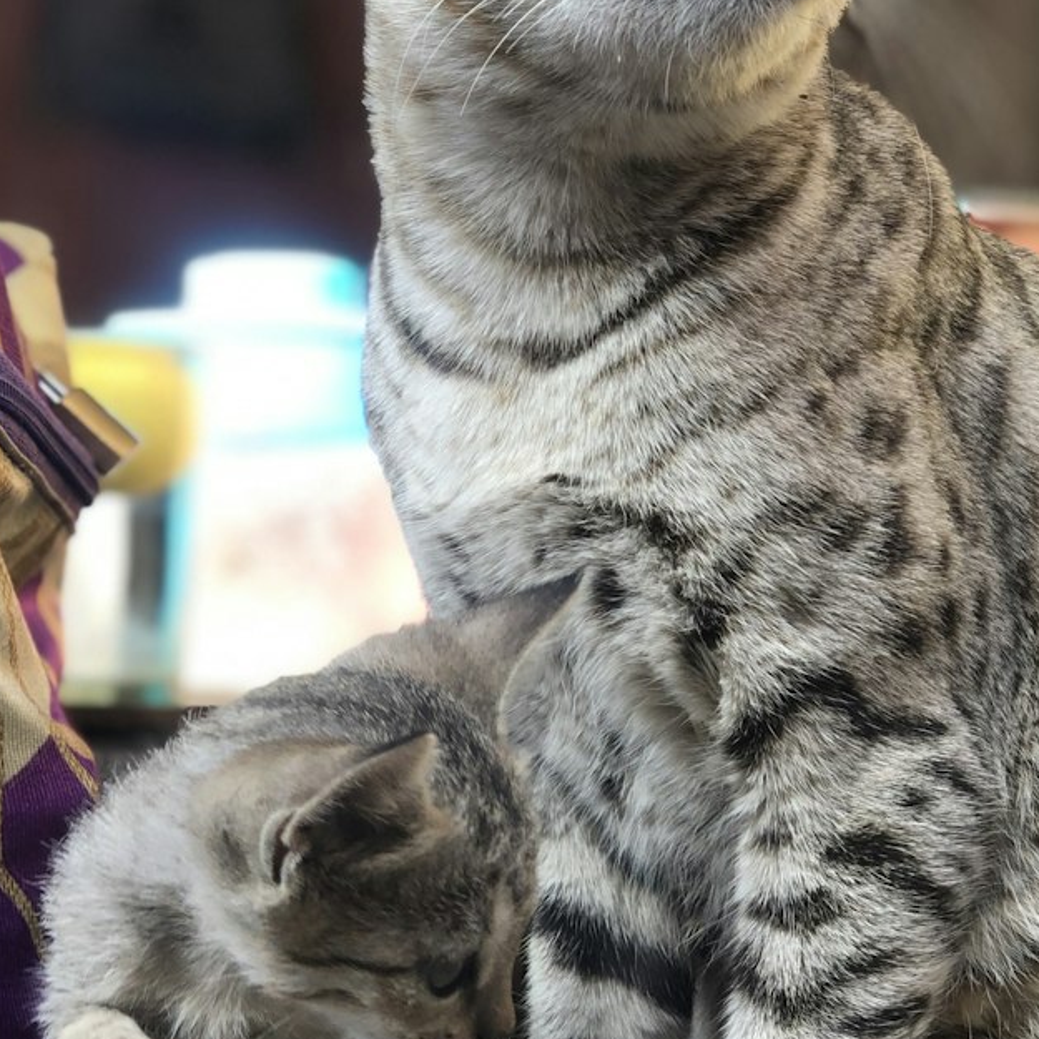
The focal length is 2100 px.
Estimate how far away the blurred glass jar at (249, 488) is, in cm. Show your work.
Edges: (229, 249), (229, 698)
Physical size ≈ 23.0 cm
Apparent size = 698 - 249 = 449 px
Depth = focal length × physical size / apparent size = 2100 × 23.0 / 449 = 107.6 cm
